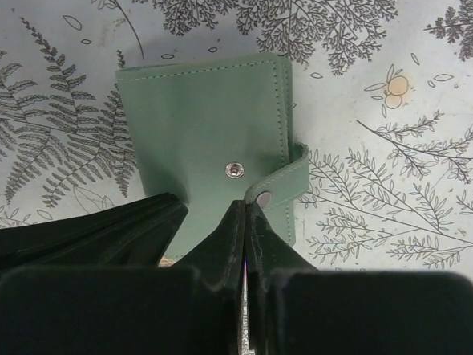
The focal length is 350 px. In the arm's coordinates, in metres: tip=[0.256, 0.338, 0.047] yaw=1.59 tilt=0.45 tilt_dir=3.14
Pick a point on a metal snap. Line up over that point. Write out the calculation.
Metal snap: at (233, 168)
Going straight down, the gripper lands at: (246, 184)
Gap right in the image: about -0.006 m
Gap up in the image: about 0.009 m
Image right, in the arm's axes = (cos(yaw), sin(yaw)) = (cos(1.59), sin(1.59)) = (-0.019, 1.000)
Image up, in the arm's axes = (-sin(yaw), cos(yaw)) = (-1.000, -0.019)
Move = gap right * image right + gap up * image up = -0.006 * (-0.019, 1.000) + 0.009 * (-1.000, -0.019) = (-0.009, -0.006) m
New position = tip + move = (0.256, 0.338) + (-0.009, -0.006) = (0.247, 0.332) m
Distance to move = sqrt((-0.009)^2 + (-0.006)^2) = 0.011 m
Lined up before the move (within 0.02 m)? 0.011 < 0.02, so yes
